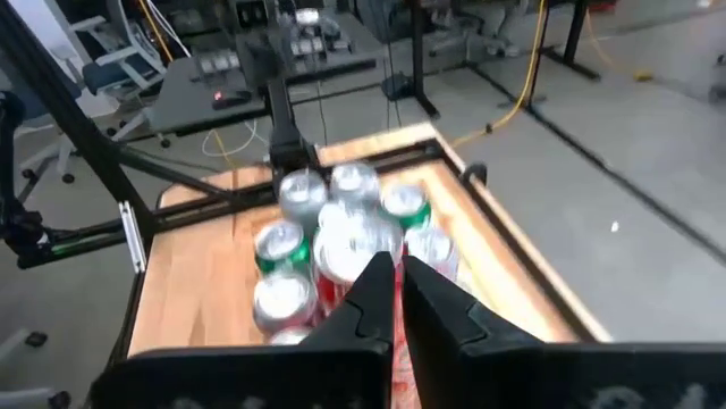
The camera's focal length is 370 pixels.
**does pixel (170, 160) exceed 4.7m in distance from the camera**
No.

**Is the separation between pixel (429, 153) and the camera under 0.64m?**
No.

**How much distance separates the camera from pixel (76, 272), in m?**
1.9m.

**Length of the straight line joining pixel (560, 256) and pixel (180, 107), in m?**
1.7m.

